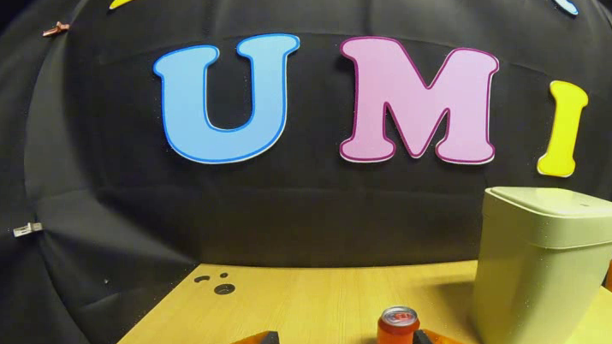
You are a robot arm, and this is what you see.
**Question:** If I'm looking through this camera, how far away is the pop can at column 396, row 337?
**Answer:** around 29 centimeters

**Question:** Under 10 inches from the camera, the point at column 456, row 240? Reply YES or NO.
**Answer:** NO

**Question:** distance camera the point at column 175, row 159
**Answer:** around 60 centimeters

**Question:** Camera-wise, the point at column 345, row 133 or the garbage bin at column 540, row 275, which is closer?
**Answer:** the garbage bin at column 540, row 275

